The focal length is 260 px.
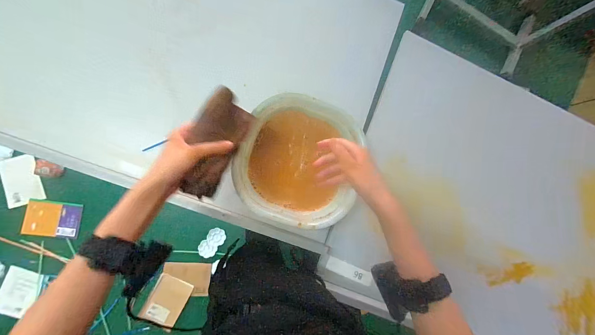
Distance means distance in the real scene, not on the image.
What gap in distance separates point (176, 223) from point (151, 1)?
847 millimetres

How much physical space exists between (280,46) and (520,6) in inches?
50.54

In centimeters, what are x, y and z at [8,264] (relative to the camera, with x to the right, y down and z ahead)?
(-128.6, 43.0, 116.5)

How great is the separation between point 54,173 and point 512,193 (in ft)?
5.91

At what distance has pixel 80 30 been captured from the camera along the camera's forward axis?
0.73 m

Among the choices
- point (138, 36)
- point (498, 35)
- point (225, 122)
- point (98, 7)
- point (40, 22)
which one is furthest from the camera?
point (498, 35)

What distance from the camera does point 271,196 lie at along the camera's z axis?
0.53m

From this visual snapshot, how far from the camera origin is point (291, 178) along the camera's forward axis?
0.54m

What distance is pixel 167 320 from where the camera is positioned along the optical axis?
114.5 cm

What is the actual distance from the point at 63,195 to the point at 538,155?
181.6 cm

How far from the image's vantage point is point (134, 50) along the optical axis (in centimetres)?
83.4

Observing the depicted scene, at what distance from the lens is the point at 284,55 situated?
933 millimetres

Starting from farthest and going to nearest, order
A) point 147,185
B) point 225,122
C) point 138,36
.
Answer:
point 138,36 → point 225,122 → point 147,185

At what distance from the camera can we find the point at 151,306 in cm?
111.7

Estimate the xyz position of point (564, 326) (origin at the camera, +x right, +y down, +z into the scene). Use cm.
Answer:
(72.3, 43.2, 70.9)

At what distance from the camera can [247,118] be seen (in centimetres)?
43.1

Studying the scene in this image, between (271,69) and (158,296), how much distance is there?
1072mm

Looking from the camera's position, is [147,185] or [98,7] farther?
[98,7]

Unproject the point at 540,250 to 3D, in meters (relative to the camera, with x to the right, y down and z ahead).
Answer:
(0.774, 0.264, 0.834)

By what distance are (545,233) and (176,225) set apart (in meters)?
1.35

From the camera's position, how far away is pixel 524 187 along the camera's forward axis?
857mm

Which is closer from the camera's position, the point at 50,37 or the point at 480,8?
the point at 50,37

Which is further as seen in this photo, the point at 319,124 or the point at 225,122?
the point at 319,124
